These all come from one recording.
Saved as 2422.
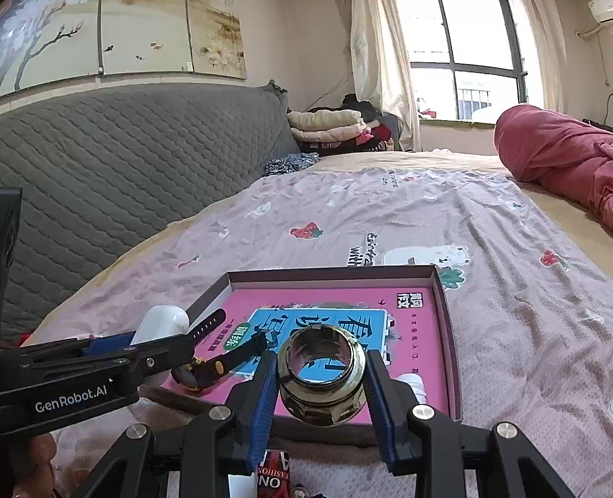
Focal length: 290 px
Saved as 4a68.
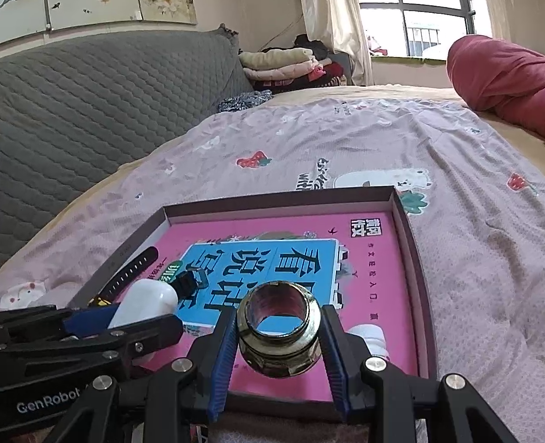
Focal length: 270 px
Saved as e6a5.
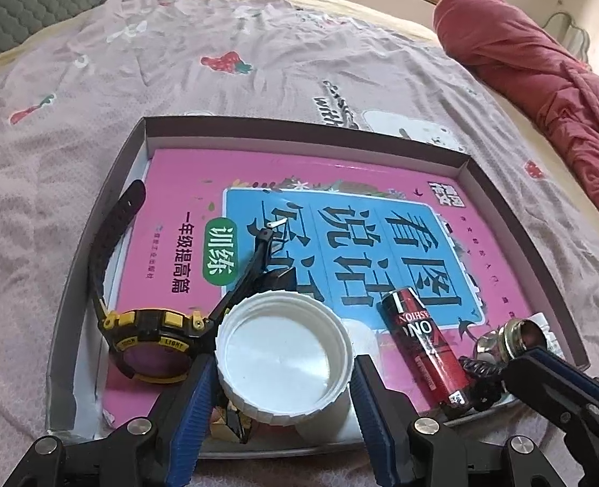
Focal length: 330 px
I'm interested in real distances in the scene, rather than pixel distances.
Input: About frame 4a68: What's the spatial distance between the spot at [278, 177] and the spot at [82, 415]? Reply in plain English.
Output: About 0.422 metres, straight-line.
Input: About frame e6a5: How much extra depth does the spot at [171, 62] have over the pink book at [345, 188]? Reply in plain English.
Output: Depth difference is 0.119 metres.
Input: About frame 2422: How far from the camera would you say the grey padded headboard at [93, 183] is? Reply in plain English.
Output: The depth is 0.636 metres.
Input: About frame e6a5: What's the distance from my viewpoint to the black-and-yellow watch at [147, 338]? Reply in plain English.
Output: About 0.107 metres.
